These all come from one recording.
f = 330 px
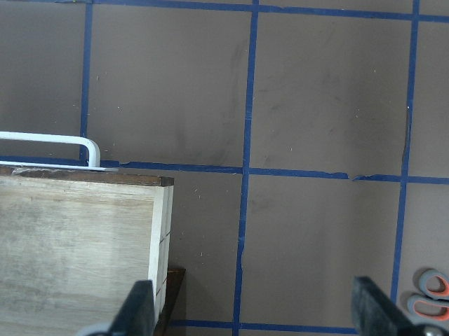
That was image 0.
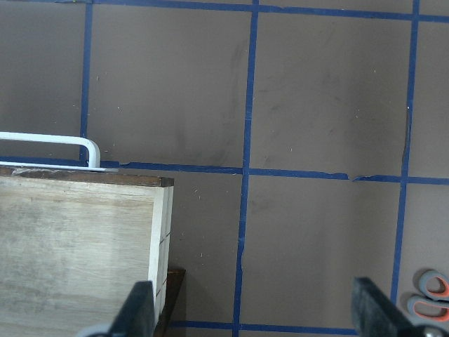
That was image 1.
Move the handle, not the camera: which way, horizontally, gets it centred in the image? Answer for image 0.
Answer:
right
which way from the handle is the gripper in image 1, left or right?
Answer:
right
